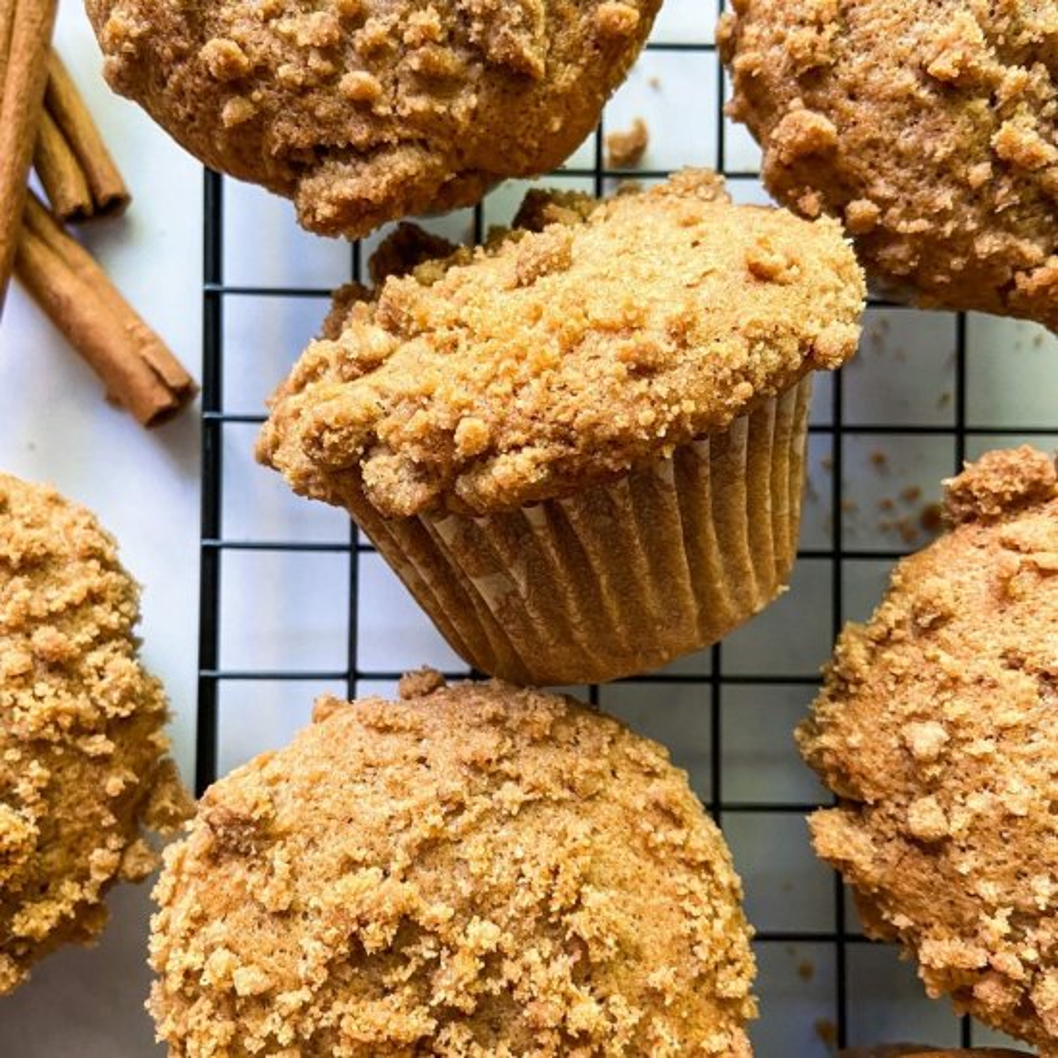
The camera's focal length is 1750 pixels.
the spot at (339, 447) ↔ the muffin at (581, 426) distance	3.1 centimeters.
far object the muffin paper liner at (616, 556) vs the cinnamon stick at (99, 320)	The cinnamon stick.
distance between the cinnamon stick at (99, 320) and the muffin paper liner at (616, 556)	10.2 centimeters.
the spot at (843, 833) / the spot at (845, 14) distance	10.9 centimeters.
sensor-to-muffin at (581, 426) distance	20.6 centimeters.
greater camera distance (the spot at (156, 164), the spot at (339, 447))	The spot at (156, 164).
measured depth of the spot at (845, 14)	22.8 centimeters.
